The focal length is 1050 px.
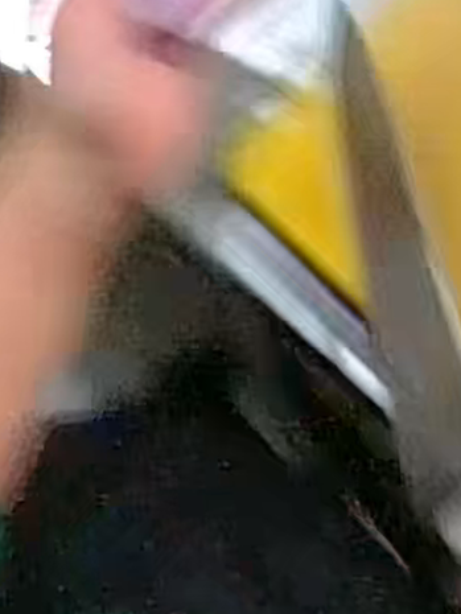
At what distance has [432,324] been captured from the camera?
0.459 m

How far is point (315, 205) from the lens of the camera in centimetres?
50.3

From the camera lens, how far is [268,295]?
510 millimetres

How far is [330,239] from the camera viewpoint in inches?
19.74

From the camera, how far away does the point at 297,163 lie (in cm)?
50.3

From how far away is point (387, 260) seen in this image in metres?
0.480

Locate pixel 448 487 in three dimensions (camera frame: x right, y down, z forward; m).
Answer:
(0.093, 0.076, 0.457)

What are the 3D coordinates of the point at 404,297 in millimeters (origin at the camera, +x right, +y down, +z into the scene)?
(78, -5, 473)

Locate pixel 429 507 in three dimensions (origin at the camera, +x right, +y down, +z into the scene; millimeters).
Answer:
(87, 87, 469)

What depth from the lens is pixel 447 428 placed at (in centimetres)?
45.6

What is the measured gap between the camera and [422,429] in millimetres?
470

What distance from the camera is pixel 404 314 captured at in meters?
0.473

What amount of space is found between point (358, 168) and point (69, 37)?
0.178 m
